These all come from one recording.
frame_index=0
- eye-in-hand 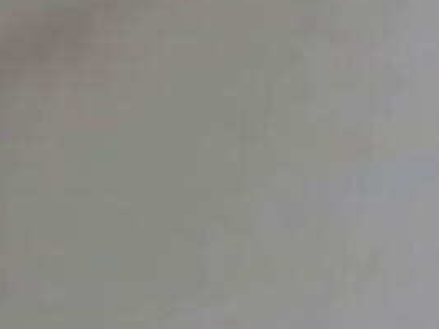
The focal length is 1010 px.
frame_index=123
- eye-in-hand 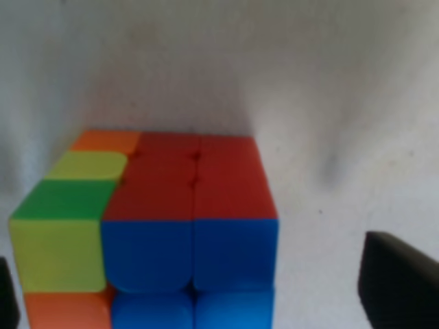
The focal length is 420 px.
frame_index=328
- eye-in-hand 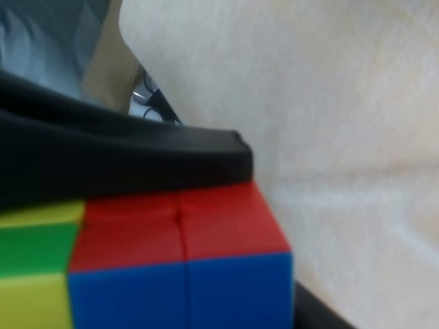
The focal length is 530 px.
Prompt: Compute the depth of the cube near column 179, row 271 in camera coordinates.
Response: 0.087m

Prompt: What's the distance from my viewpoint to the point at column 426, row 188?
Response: 0.293m

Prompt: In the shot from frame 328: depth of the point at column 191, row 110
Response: 0.374m

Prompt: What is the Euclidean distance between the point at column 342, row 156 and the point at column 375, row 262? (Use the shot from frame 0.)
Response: 0.054m

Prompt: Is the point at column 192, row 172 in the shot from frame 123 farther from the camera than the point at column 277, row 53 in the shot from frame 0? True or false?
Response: false

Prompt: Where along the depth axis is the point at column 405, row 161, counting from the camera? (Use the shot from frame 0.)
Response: 0.454m

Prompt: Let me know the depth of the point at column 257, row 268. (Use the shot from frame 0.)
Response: 0.420m

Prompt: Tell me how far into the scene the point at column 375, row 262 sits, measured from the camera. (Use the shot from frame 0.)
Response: 0.423m

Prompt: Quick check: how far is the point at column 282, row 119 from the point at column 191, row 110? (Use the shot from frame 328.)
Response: 0.072m

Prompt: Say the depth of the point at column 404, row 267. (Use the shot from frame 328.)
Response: 0.306m

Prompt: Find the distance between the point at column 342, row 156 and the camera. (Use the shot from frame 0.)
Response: 0.455m

